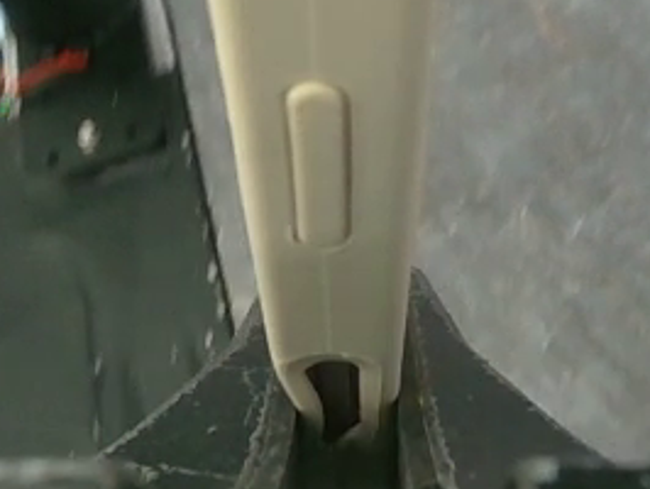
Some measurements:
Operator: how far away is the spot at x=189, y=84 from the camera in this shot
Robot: 0.487 metres.
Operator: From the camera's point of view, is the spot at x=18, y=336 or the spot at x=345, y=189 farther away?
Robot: The spot at x=18, y=336.
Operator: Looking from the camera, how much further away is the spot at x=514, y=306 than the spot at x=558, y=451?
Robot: 0.308 metres.
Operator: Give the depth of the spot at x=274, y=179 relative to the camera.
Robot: 0.068 metres.
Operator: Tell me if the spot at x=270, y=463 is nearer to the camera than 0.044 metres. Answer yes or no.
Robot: No.
